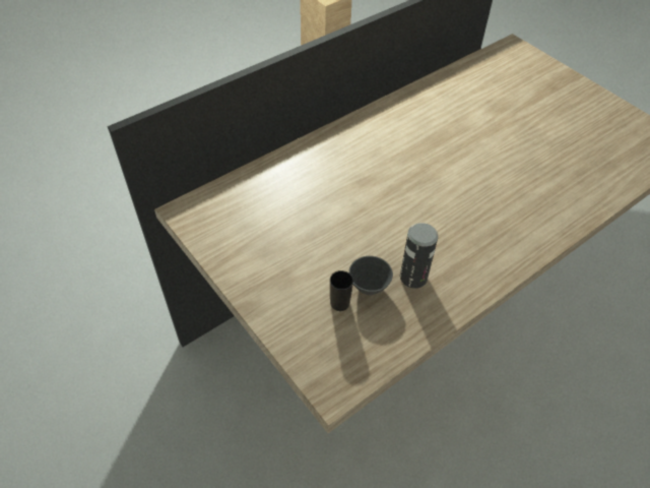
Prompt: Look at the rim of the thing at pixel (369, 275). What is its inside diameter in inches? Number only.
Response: 3.0

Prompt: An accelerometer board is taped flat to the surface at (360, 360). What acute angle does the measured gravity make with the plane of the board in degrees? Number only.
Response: 90

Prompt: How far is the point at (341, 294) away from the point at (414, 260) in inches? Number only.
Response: 5.6

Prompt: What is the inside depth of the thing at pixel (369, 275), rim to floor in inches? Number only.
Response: 1.4

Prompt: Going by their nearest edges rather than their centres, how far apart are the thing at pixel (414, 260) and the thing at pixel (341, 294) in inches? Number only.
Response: 4.1

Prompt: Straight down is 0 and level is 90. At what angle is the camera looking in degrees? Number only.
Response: 39

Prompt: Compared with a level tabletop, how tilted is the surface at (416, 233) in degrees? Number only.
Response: 2

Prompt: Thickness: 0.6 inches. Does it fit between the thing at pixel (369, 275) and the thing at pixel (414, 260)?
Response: yes

